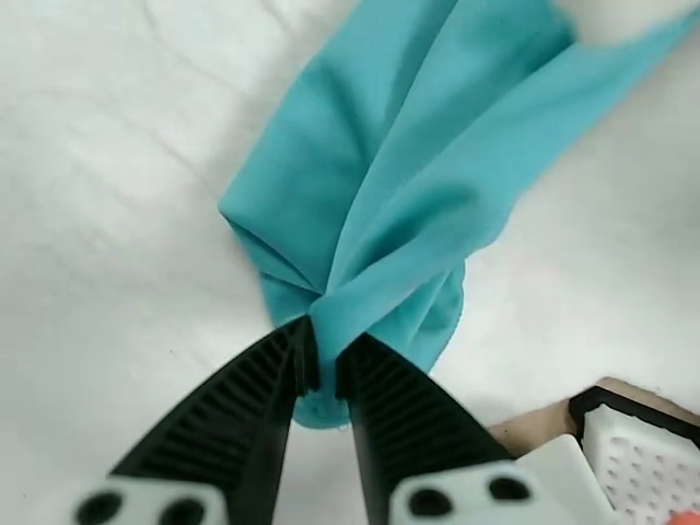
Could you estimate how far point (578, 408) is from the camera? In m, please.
0.22 metres.
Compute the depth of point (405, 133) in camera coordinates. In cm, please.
Estimated at 16 centimetres.
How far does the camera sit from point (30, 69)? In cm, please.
It's 18 centimetres away.
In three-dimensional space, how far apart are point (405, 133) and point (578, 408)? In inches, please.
Roughly 6 inches.
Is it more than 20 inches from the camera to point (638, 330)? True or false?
False
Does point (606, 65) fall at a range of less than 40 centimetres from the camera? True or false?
True
